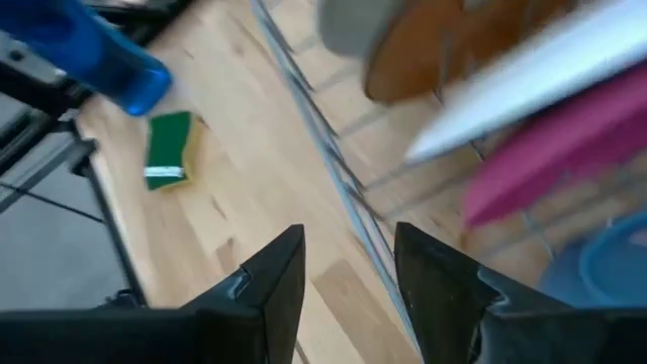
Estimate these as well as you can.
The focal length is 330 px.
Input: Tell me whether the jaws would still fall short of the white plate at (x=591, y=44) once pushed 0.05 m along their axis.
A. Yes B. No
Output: B.
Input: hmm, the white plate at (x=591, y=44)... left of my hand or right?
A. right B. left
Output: A.
